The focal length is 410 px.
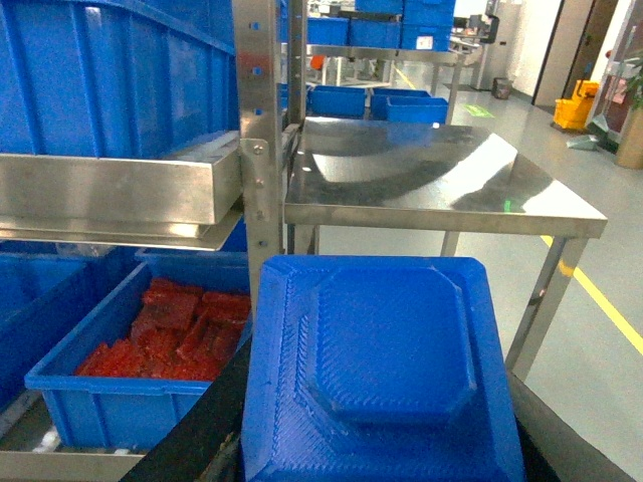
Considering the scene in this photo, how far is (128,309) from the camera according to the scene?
0.978 meters

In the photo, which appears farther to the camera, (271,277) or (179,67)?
(179,67)

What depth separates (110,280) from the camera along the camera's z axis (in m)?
1.168

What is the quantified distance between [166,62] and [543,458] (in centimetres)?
57.2

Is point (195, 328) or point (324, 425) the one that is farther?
point (195, 328)

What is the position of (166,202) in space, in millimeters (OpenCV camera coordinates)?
(-181, -53, 444)

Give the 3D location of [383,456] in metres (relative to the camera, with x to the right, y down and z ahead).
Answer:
(0.008, 0.031, 0.061)

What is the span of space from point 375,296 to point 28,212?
0.508 meters

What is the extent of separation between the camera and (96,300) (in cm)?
111.4

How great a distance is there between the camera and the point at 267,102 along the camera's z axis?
518 millimetres

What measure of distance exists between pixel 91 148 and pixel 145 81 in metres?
0.096

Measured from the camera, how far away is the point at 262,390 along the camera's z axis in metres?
0.065

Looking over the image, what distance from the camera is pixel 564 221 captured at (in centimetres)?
69.3

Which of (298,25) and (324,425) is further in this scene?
(298,25)

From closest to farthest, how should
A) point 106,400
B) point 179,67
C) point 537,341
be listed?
point 179,67 < point 106,400 < point 537,341

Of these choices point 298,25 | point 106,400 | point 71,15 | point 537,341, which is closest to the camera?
point 71,15

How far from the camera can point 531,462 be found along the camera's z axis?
0.207ft

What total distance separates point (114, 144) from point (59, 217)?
0.108 meters

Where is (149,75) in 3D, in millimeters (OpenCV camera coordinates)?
(-209, -202, 464)

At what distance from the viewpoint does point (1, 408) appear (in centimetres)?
79.2

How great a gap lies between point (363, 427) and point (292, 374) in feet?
0.045

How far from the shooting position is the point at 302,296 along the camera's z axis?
0.070m

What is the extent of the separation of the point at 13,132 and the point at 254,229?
30.0cm
